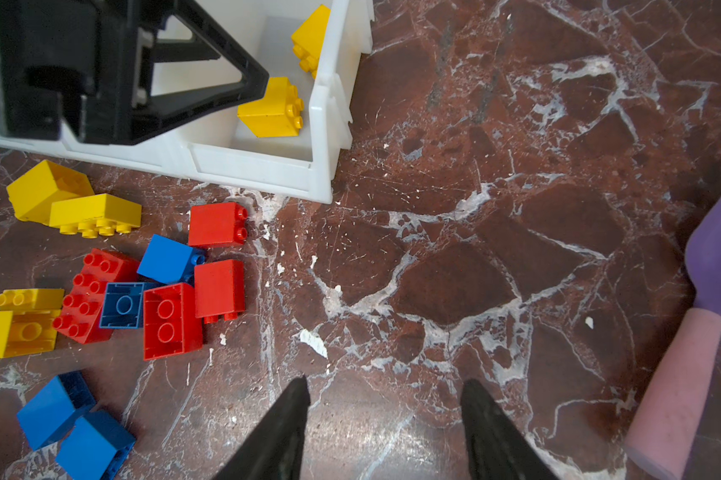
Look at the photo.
What is the current distance between the fingertips and the blue lego at pixel column 64, row 400? Round it. Tell me briefly.
Something like 28 centimeters.
Along the approach direction, how far is the red lego at pixel column 173, row 328 past the fingertips? Round it. Tell me briefly.
About 10 centimeters.
find the forward offset of the blue brick at pixel column 170, row 260 from the fingertips along the tool axis
Round it. Tell me briefly.
Around 13 centimeters forward.
How much reach is still needed along the approach axis to get level with the yellow brick at pixel column 50, row 183? Round it. Tell me briefly.
Roughly 17 centimeters ahead of the tips.
Where is the red lego at pixel column 173, row 328 left-right relative to the gripper fingers, and how far? Round it. Tell me briefly.
About 15 centimeters to the left, I think.
For a straight-on approach to the yellow brick at pixel column 50, row 183, what lateral and vertical repositioning does the gripper need first? Round it. Tell me briefly.
Roughly 27 centimeters to the left and 1 centimeter up.
